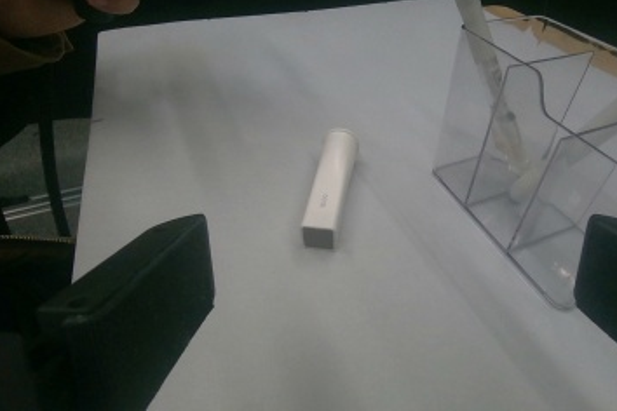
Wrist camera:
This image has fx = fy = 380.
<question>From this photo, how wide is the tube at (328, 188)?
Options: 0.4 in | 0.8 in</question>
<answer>0.8 in</answer>
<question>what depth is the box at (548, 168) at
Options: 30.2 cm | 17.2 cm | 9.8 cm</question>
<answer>17.2 cm</answer>
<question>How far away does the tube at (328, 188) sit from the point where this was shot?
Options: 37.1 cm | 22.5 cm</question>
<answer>22.5 cm</answer>
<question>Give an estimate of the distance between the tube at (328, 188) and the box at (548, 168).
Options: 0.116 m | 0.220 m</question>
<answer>0.116 m</answer>
